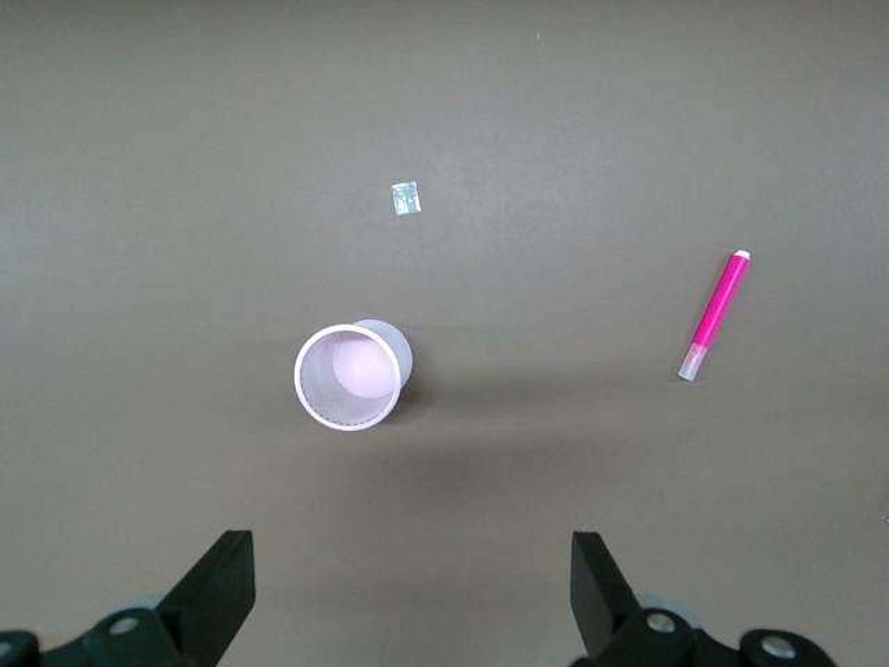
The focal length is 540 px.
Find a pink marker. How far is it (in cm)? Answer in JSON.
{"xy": [729, 281], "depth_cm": 49.3}
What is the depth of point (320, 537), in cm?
56.3
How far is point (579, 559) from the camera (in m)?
0.14
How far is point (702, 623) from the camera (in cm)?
55.3
